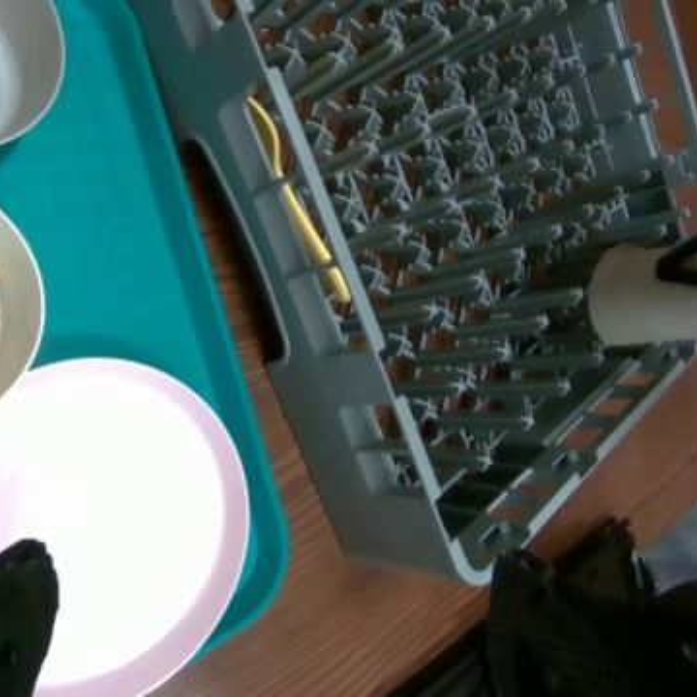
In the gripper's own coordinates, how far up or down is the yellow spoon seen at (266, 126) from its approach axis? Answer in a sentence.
The gripper's vertical error to the yellow spoon seen at (266, 126), expressed in its own frame, is 0.03 meters up.
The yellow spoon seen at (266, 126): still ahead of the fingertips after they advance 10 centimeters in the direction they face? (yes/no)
yes
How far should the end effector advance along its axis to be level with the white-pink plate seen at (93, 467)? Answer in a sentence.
Projected onto the approach axis, the distance from the fingertips to the white-pink plate seen at (93, 467) comes to 0.22 meters.
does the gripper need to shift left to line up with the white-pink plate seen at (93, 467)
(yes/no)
yes
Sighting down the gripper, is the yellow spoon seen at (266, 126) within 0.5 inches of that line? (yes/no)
no
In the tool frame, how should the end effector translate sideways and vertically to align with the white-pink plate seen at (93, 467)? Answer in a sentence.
In the gripper's own frame, pointing the fingers straight at the white-pink plate seen at (93, 467) calls for a shift of 0.10 meters left and 0.14 meters down.
